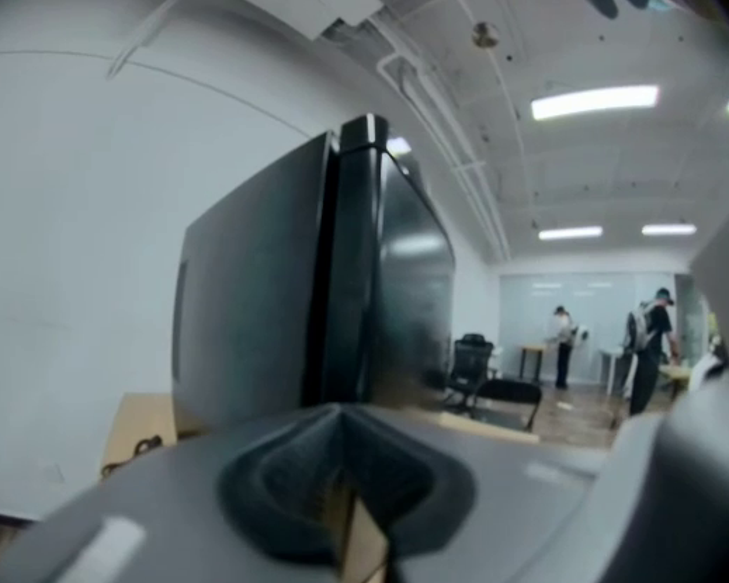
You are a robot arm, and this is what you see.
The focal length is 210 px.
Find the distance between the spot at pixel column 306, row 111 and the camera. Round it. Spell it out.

one hundred ten centimetres

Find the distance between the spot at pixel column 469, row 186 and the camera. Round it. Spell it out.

two hundred forty centimetres

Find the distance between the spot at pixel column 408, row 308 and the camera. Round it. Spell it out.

fifteen centimetres

